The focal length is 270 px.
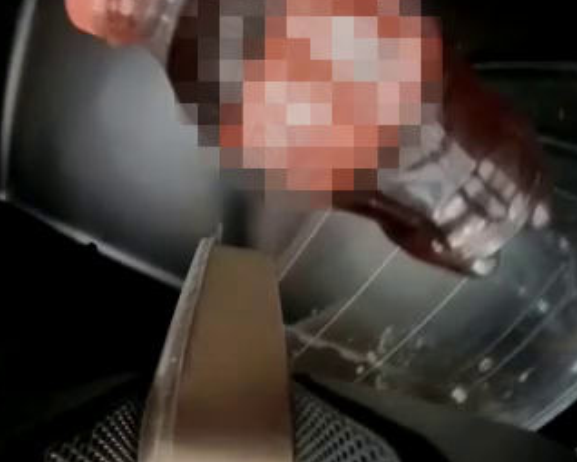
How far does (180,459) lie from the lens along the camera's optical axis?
0.065 meters

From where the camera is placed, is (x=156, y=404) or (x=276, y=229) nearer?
(x=156, y=404)

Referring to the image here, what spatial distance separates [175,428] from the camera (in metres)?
0.070

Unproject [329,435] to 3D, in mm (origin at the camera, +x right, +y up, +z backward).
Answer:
(15, -62, -74)

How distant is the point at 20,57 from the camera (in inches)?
7.43

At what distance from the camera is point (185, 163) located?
0.264 m

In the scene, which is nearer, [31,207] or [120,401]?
[120,401]

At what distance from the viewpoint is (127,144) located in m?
0.250

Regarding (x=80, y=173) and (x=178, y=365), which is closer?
(x=178, y=365)

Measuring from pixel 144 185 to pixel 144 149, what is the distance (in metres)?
0.041

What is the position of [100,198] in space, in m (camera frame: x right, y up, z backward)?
(-0.216, 0.041, -0.271)

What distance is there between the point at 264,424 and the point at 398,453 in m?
0.048

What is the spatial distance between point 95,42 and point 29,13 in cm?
10.3

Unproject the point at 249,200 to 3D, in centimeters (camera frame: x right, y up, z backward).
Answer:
(-3.9, 3.2, -28.1)

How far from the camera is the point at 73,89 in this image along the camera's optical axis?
0.219 meters

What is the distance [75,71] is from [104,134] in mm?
79

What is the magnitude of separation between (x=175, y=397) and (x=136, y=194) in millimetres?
255

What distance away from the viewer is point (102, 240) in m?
0.291

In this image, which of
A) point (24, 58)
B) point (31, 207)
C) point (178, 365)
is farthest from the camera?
point (31, 207)

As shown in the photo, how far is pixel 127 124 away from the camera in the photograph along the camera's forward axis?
0.242 meters

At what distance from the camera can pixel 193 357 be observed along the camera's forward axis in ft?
0.294

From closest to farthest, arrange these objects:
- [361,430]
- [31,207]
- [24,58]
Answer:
[361,430] < [24,58] < [31,207]

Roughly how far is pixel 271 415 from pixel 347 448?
1.20 inches
